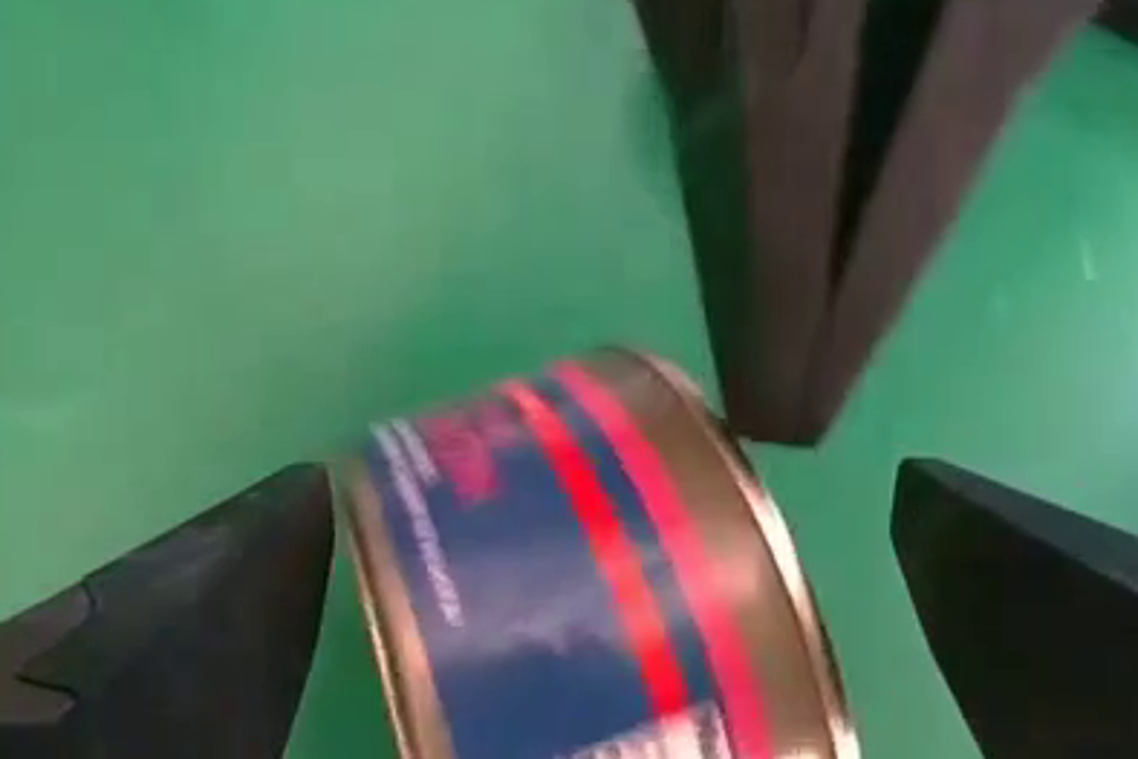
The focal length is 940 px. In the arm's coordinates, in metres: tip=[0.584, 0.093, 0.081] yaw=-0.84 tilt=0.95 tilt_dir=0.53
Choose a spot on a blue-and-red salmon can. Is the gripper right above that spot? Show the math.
Blue-and-red salmon can: at (599, 639)
Spot straight below the gripper: (629, 496)
Gap right in the picture ≈ -0.007 m
Gap up in the picture ≈ -0.020 m
Picture right, in the arm's axes = (cos(yaw), sin(yaw)) = (cos(-0.84), sin(-0.84)) = (0.667, -0.745)
Picture up, in the arm's axes = (-sin(yaw), cos(yaw)) = (0.745, 0.667)
Move = gap right × picture right + gap up × picture up = -0.007 × (0.667, -0.745) + (-0.020) × (0.745, 0.667) = (-0.020, -0.008) m
New position = tip + move = (0.584, 0.093) + (-0.020, -0.008) = (0.564, 0.085) m
Length of the move = √((-0.020)² + (-0.008)²) = 0.022 m
Lined up (within 0.02 m)? 0.022 ≥ 0.02, so no
